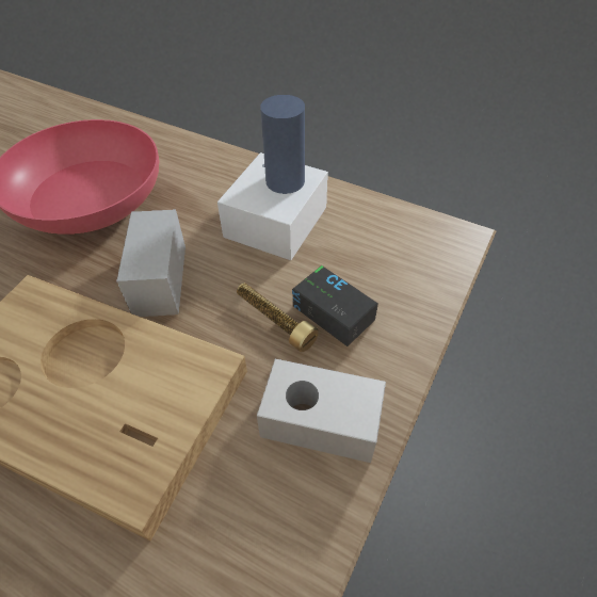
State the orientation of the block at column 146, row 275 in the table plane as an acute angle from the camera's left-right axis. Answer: About 86°.
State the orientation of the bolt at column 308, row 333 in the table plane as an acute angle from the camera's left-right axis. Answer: About 43°.
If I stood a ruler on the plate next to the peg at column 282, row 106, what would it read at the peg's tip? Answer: About 6.2 cm.
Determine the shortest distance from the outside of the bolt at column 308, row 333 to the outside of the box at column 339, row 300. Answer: About 0.9 cm.
